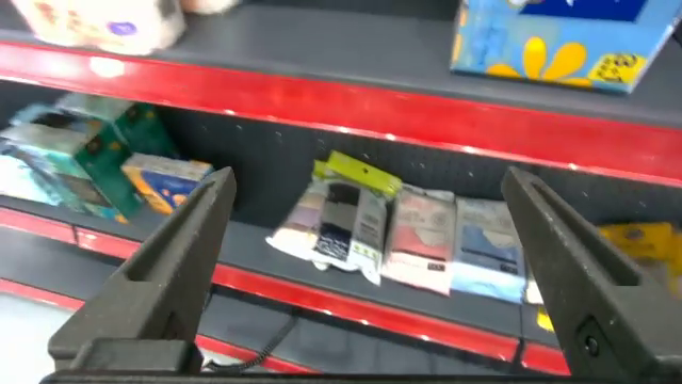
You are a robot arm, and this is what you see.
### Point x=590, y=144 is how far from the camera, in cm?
28.8 centimetres.

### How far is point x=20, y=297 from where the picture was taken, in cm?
112.3 centimetres.

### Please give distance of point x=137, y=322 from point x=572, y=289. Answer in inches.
3.8 inches.

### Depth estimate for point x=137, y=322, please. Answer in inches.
2.6 inches.

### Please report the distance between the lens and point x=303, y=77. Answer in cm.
30.2 centimetres.

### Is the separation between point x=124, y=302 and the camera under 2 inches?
No.

